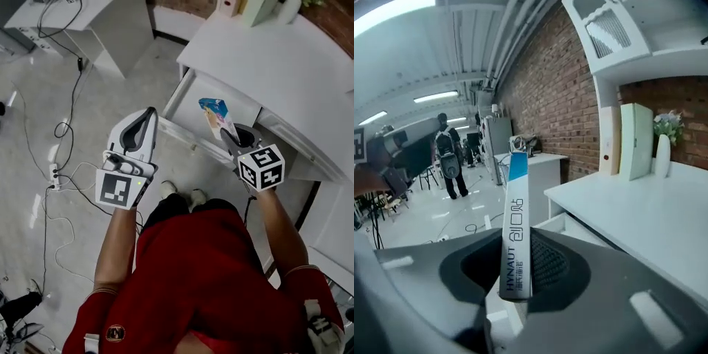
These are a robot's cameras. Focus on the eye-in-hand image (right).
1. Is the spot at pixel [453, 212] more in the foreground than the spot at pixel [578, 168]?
No
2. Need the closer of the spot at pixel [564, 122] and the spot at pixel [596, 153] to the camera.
The spot at pixel [596, 153]
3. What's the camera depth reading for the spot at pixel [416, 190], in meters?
Roughly 2.53 m
